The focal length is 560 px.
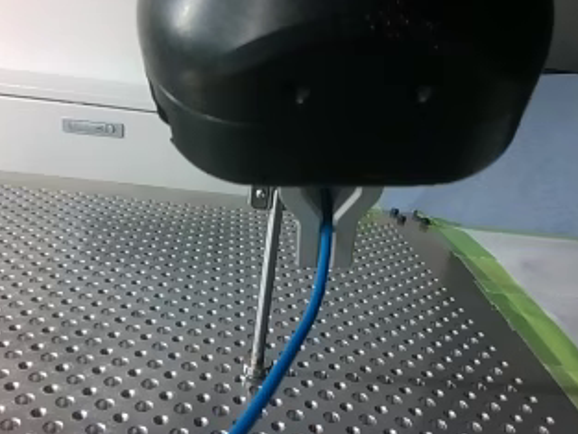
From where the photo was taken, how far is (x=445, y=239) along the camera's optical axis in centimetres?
64.5

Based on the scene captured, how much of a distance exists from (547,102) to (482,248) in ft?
1.999

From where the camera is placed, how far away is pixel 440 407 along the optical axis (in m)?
0.326

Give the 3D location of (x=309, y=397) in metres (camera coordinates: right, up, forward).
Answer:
(0.012, -0.103, 0.316)

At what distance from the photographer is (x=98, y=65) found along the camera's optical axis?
1.315m

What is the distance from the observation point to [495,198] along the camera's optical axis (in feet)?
3.022

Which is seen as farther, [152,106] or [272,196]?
[152,106]

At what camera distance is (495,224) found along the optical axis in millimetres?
875

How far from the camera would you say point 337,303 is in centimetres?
44.0

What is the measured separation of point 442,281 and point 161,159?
75.3 cm

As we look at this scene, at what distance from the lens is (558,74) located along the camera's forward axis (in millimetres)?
1170

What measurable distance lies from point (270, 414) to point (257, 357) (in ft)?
0.129

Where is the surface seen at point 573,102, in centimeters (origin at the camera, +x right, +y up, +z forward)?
(54.4, 21.9, 109.6)

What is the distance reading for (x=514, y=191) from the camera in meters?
0.930

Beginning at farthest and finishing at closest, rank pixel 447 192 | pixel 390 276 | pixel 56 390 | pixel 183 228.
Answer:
pixel 447 192, pixel 183 228, pixel 390 276, pixel 56 390

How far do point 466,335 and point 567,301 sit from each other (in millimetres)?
159

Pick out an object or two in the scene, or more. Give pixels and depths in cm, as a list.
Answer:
- slim upright metal post [263, 283]: 31.6 cm

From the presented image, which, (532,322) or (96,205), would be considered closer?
(532,322)
